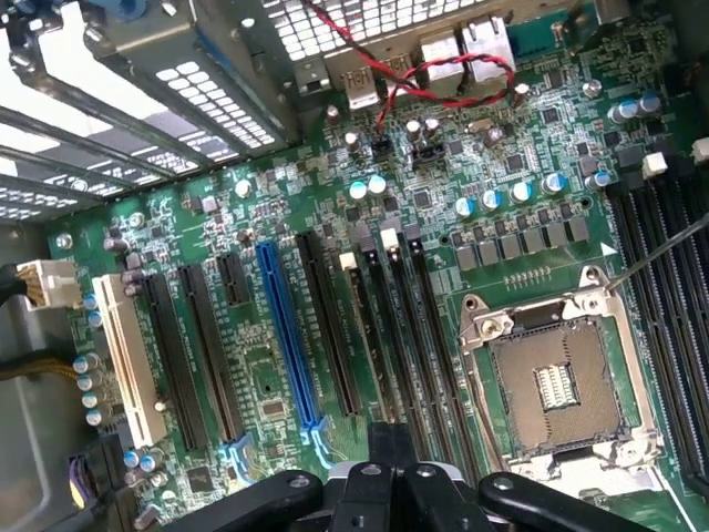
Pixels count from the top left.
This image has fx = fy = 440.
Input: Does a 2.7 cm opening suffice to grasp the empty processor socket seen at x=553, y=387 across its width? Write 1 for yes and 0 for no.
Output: 0
